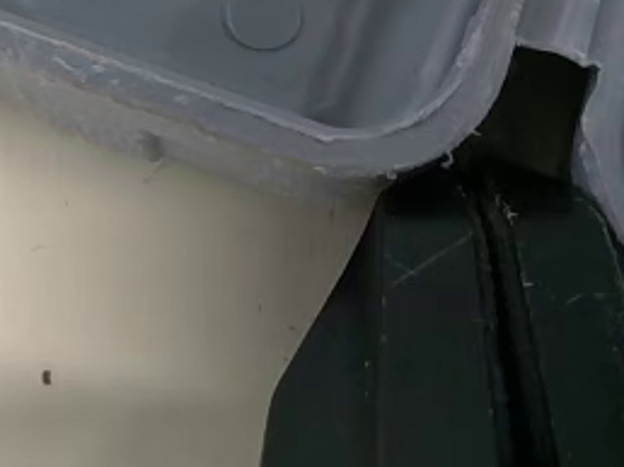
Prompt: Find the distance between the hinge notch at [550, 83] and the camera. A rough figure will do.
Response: around 8 centimeters

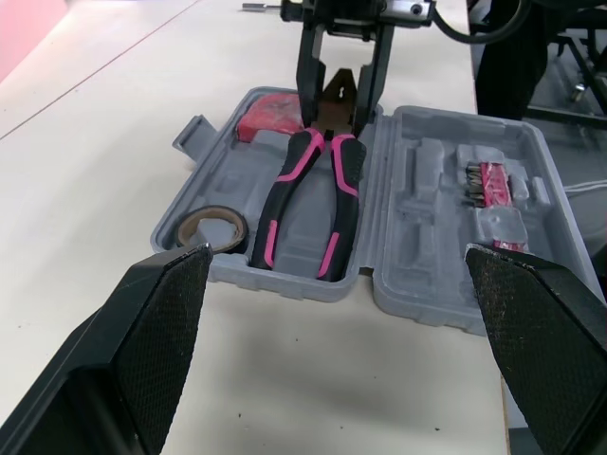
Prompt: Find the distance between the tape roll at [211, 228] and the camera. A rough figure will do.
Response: around 23 centimeters

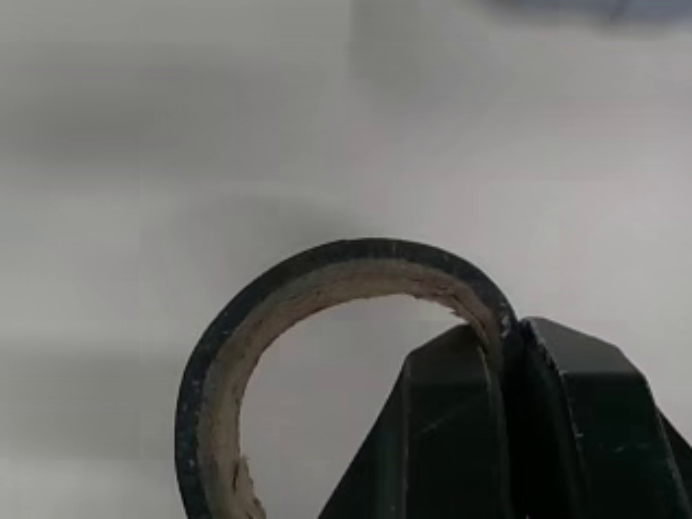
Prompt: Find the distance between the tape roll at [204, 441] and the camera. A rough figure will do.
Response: around 9 centimeters

